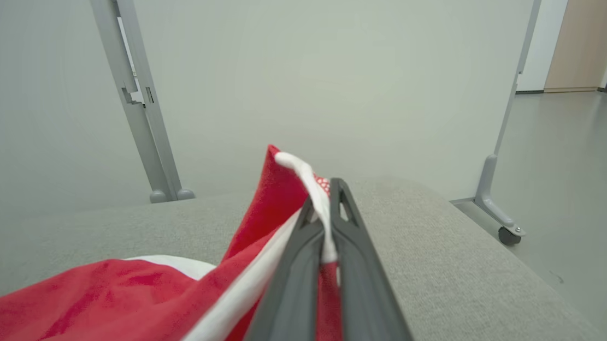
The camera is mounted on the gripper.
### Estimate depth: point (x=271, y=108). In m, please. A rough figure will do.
0.67 m

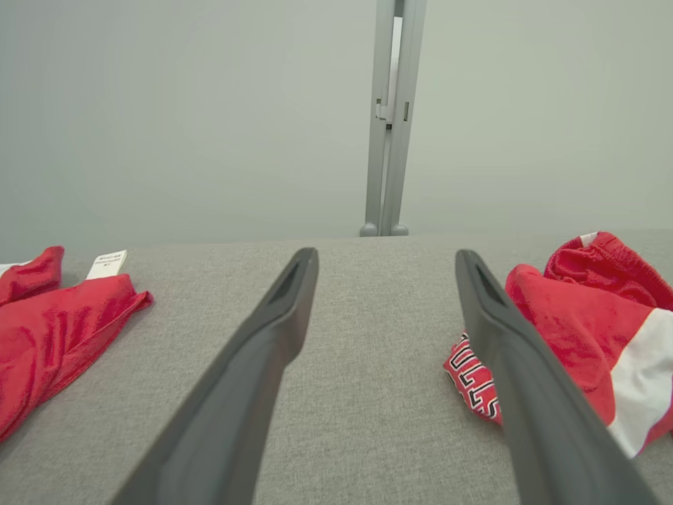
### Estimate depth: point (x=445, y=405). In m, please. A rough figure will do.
0.23 m

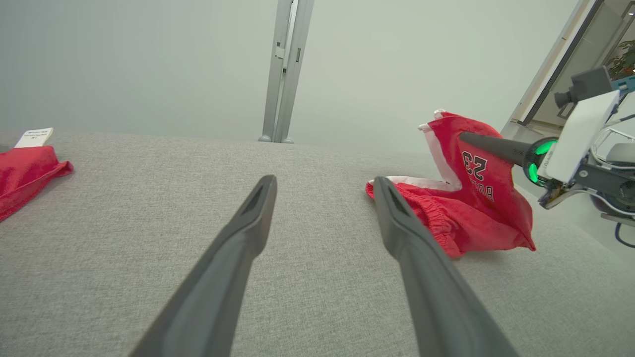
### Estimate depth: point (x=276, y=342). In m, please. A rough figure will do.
0.17 m

